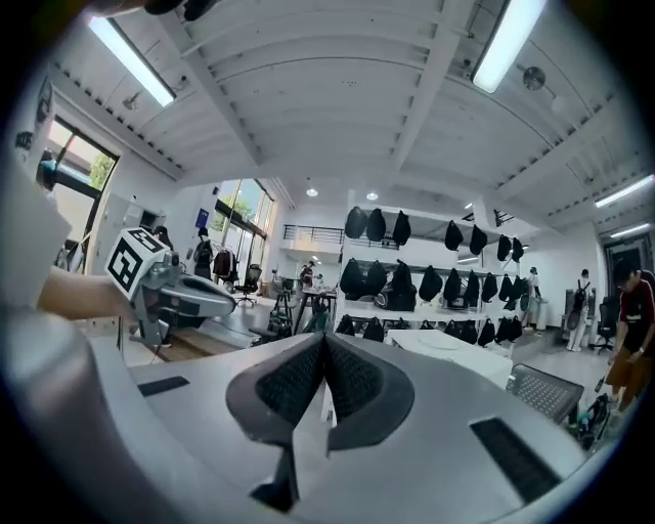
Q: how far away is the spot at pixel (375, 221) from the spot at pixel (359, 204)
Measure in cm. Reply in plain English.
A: A string stretched from the spot at pixel (359, 204) to the spot at pixel (375, 221) would measure 21.1cm.
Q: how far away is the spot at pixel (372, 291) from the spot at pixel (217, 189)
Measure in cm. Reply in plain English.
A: A string stretched from the spot at pixel (217, 189) to the spot at pixel (372, 291) would measure 430.3cm.
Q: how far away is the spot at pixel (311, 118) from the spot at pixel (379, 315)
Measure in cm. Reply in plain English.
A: A string stretched from the spot at pixel (379, 315) to the spot at pixel (311, 118) would measure 208.4cm.
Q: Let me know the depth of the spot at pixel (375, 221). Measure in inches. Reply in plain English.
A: Along the camera's viewing axis, the spot at pixel (375, 221) is 45.6in out.
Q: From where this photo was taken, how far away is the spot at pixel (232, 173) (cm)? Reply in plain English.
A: The spot at pixel (232, 173) lies at roughly 206.5cm from the camera.
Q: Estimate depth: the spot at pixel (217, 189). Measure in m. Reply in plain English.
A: Along the camera's viewing axis, the spot at pixel (217, 189) is 3.294m out.
